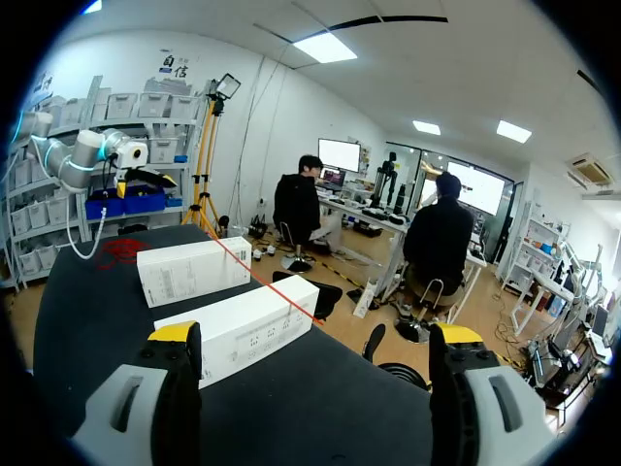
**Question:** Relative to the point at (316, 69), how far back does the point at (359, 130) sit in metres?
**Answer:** 1.97 meters

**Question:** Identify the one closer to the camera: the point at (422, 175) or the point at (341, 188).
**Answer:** The point at (341, 188)

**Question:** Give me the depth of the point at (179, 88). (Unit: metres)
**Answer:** 1.41 meters

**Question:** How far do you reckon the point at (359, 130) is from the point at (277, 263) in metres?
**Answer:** 3.79 meters

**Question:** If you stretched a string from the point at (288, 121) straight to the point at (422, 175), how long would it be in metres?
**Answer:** 4.06 meters

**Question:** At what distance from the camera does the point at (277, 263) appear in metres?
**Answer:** 2.23 meters

